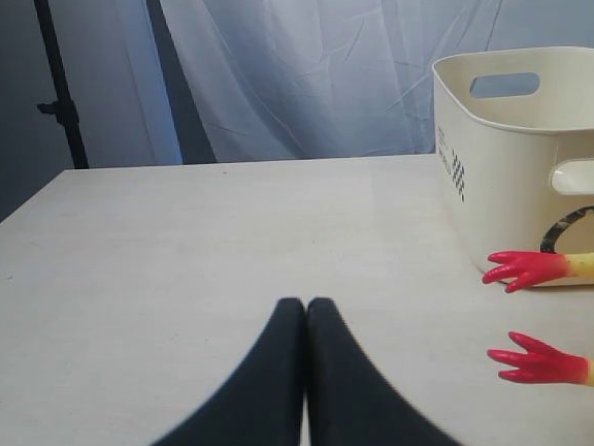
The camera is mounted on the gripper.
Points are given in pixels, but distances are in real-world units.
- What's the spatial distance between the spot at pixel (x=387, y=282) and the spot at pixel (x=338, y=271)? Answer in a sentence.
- The spot at pixel (x=387, y=282) and the spot at pixel (x=338, y=271) are 4.7cm apart.
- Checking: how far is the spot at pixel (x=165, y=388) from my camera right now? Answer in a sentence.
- The photo places the spot at pixel (x=165, y=388) at a depth of 37.1cm.
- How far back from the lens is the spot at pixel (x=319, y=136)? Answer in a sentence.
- Along the camera's viewing axis, the spot at pixel (x=319, y=136) is 89.7cm out.
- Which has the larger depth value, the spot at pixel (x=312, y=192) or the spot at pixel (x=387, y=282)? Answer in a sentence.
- Of the two, the spot at pixel (x=312, y=192) and the spot at pixel (x=387, y=282), the farther is the spot at pixel (x=312, y=192).
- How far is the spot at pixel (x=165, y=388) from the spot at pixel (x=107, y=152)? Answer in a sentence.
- Between the spot at pixel (x=165, y=388) and the spot at pixel (x=107, y=152), the distance is 86.1cm.
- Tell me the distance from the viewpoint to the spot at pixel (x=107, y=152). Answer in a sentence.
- Relative to the camera, the spot at pixel (x=107, y=152) sits at a depth of 112.1cm.
